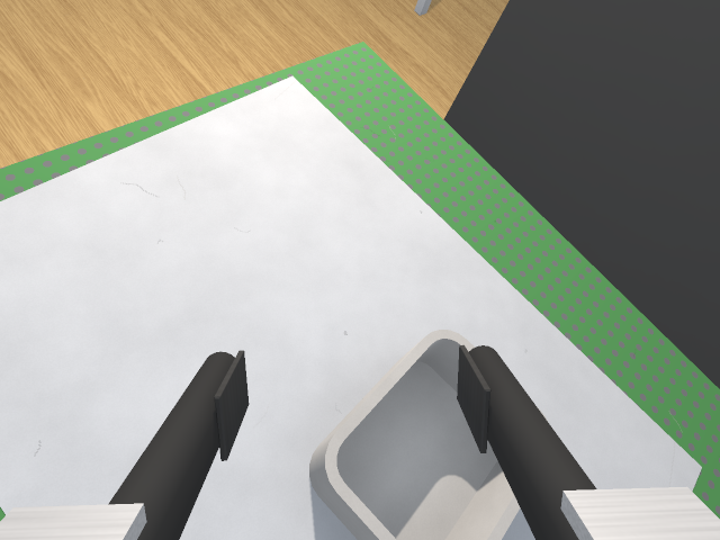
Query: What's the straight distance from the tray seen at x=414, y=457 over to the point at x=514, y=217 (centimetres)?
Result: 21.1 centimetres
Query: What depth would a depth sensor at the camera report for the tray seen at x=414, y=457 (centimetres)?
Result: 25.8 centimetres
Query: Would you say the point at x=5, y=277 lies more than 11 centimetres from where the camera is? Answer yes or no.
Result: yes
